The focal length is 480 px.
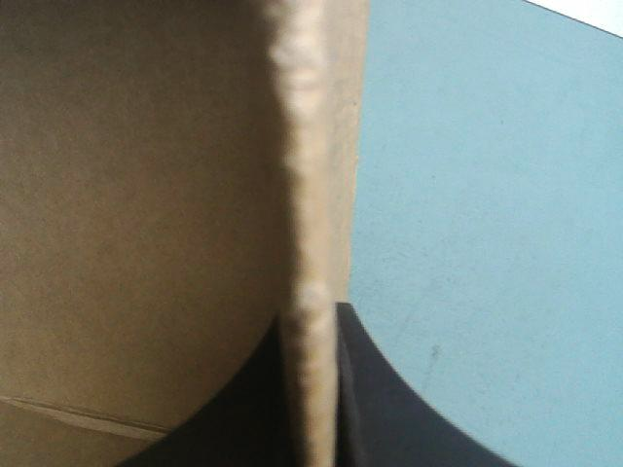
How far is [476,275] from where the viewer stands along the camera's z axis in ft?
1.32

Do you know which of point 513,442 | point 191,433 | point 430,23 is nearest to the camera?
point 191,433

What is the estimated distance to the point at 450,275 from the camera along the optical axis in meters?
0.40

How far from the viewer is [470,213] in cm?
41.6

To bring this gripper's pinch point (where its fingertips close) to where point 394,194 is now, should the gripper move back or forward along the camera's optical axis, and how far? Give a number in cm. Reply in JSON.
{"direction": "forward", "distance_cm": 29.1}

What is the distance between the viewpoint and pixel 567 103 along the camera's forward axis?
457 mm

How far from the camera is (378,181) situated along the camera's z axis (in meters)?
0.41

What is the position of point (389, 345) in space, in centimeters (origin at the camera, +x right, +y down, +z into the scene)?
(6.2, 10.6, 37.8)

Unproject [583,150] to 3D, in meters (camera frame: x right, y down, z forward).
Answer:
(0.251, -0.056, 0.445)

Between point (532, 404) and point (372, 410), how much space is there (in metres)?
0.36

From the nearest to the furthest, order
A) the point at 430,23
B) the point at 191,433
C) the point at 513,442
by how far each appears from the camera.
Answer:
the point at 191,433 < the point at 513,442 < the point at 430,23

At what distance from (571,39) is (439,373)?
1.149 ft

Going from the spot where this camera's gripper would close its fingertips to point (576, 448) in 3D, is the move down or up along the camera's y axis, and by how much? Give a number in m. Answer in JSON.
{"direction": "down", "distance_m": 0.151}

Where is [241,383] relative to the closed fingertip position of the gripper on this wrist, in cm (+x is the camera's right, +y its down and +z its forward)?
(-1.3, -0.3, -4.1)

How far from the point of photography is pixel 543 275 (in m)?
0.41

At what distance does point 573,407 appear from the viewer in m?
0.38

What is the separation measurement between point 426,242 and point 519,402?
0.14 meters

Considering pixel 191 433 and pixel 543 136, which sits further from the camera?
pixel 543 136

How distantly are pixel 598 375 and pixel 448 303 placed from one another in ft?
0.43

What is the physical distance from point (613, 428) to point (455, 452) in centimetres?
41.0

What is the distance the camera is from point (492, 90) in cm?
45.2

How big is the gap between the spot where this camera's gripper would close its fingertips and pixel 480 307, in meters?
0.31

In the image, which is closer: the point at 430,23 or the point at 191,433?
the point at 191,433

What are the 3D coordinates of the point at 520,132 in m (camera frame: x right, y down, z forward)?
(0.192, -0.071, 0.443)

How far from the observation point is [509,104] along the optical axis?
45.0 centimetres

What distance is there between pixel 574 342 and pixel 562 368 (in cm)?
2.4

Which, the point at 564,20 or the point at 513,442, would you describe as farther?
the point at 564,20
